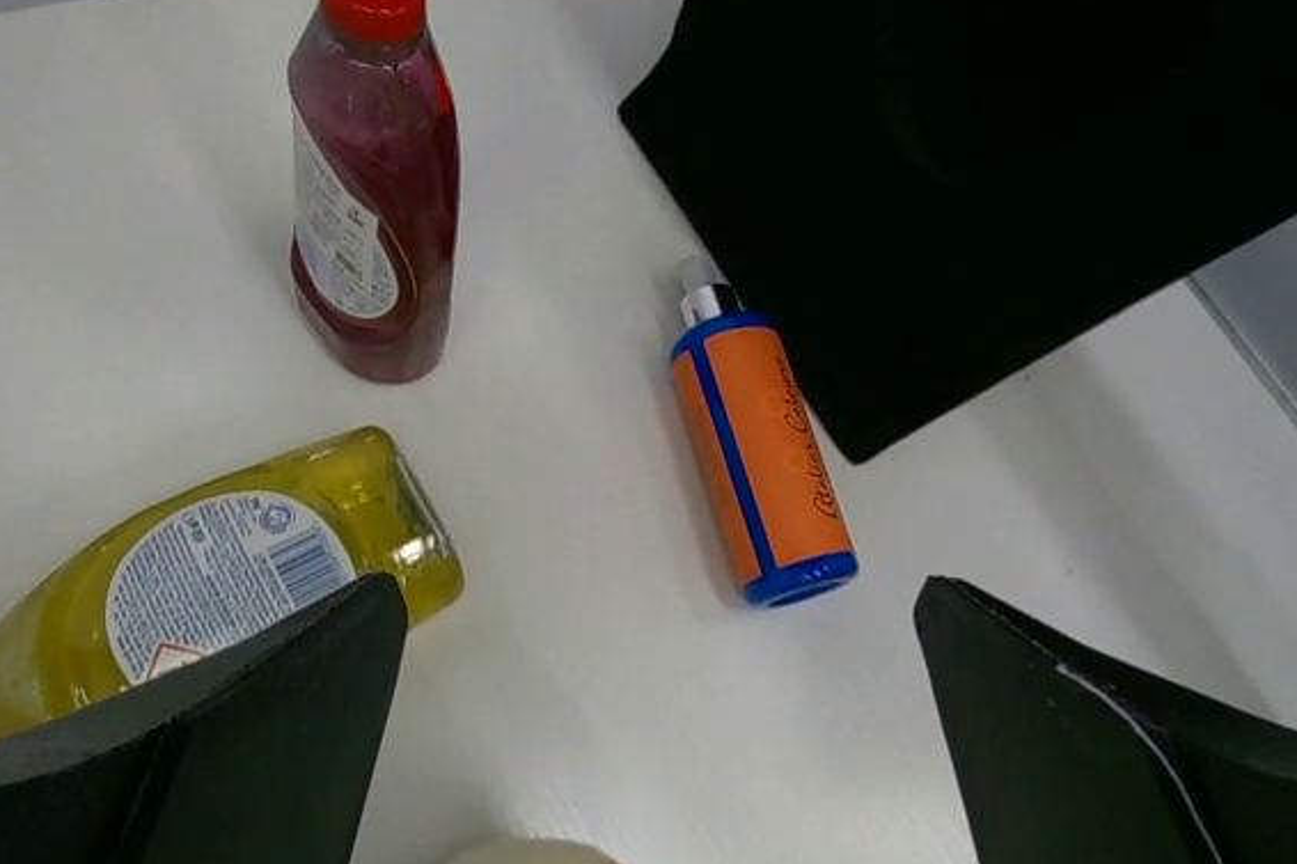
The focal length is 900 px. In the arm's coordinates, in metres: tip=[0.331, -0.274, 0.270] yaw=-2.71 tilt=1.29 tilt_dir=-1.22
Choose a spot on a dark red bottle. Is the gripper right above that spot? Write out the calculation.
Dark red bottle: pixel (376, 138)
Spot straight below the gripper: (489, 770)
Gap right in the image ≈ -0.072 m
Gap up in the image ≈ 0.181 m
Image right, in the arm's axes = (cos(yaw), sin(yaw)) = (cos(-2.71), sin(-2.71)) = (-0.908, -0.418)
Image up, in the arm's axes = (-sin(yaw), cos(yaw)) = (0.418, -0.908)
Move = gap right × image right + gap up × image up = -0.072 × (-0.908, -0.418) + 0.181 × (0.418, -0.908) = (0.141, -0.134) m
Goal = tip + move = (0.331, -0.274) + (0.141, -0.134) = (0.472, -0.408) m
Length of the move = √(0.141² + (-0.134)²) = 0.195 m
Lined up (within 0.02 m)? 0.195 ≥ 0.02, so no
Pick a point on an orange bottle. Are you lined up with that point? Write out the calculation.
Orange bottle: pixel (768, 480)
Spot straight below the gripper: (489, 770)
Gap right in the image ≈ 0.105 m
Gap up in the image ≈ 0.125 m
Image right, in the arm's axes = (cos(yaw), sin(yaw)) = (cos(-2.71), sin(-2.71)) = (-0.908, -0.418)
Image up, in the arm's axes = (-sin(yaw), cos(yaw)) = (0.418, -0.908)
Move = gap right × image right + gap up × image up = 0.105 × (-0.908, -0.418) + 0.125 × (0.418, -0.908) = (-0.043, -0.157) m
Goal = tip + move = (0.331, -0.274) + (-0.043, -0.157) = (0.288, -0.431) m
Length of the move = √((-0.043)² + (-0.157)²) = 0.163 m
Lined up (within 0.02 m)? 0.163 ≥ 0.02, so no
